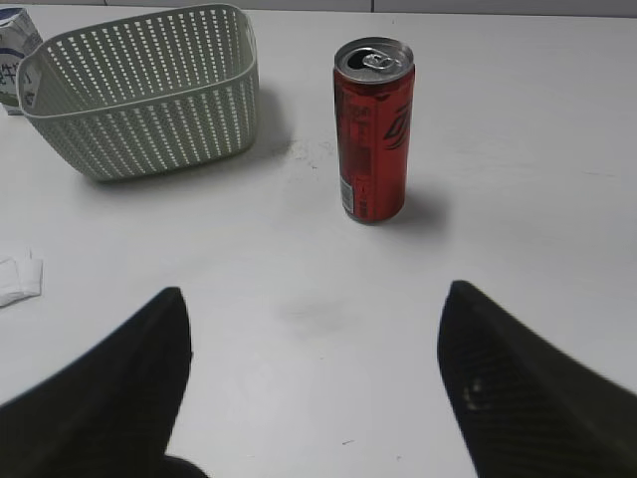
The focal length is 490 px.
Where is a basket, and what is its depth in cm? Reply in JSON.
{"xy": [153, 70], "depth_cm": 52.3}
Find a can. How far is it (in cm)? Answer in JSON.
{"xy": [374, 69], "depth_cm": 30.6}
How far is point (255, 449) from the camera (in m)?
0.295
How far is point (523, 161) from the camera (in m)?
0.434
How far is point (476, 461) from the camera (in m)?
0.102
